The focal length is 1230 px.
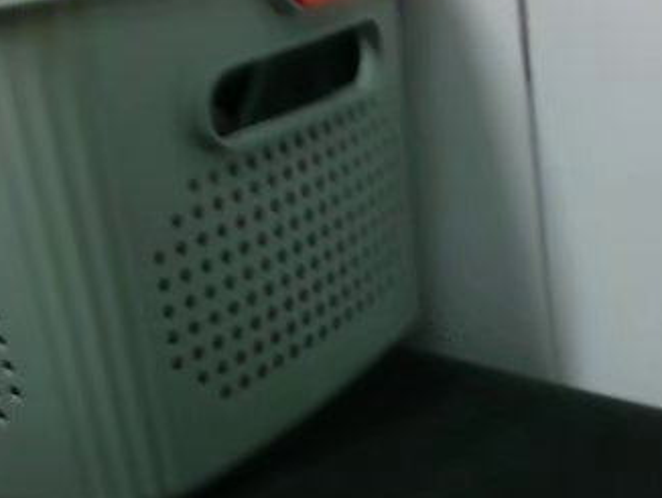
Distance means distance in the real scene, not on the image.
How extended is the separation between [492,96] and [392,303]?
0.102 meters

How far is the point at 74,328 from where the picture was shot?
41.1 cm

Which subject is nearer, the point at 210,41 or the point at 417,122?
the point at 210,41

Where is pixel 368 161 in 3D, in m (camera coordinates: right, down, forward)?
(0.016, -0.038, 0.532)

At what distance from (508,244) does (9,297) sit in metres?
0.249

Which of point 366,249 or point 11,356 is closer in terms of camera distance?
point 11,356

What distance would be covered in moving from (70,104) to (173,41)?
4.5 centimetres

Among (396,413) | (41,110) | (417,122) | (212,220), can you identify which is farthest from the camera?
(417,122)

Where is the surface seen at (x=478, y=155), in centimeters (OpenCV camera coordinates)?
(6.7, -4.2, 56.7)

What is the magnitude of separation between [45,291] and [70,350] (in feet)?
0.074

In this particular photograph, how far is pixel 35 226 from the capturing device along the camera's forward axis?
39.9 cm

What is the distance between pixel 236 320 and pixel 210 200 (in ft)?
0.162

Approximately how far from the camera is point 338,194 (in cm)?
51.1

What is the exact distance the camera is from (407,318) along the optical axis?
579 mm

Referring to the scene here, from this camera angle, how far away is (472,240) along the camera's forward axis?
58.5cm

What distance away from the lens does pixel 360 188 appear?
52.8 centimetres

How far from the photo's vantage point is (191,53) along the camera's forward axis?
419 mm

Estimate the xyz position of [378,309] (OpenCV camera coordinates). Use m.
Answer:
(0.021, 0.027, 0.552)

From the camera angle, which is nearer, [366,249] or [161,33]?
[161,33]

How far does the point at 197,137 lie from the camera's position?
427mm

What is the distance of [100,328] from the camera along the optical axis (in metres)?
0.412

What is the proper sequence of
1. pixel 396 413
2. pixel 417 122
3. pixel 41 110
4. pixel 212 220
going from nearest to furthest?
pixel 41 110, pixel 212 220, pixel 396 413, pixel 417 122

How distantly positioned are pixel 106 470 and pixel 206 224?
3.71 inches
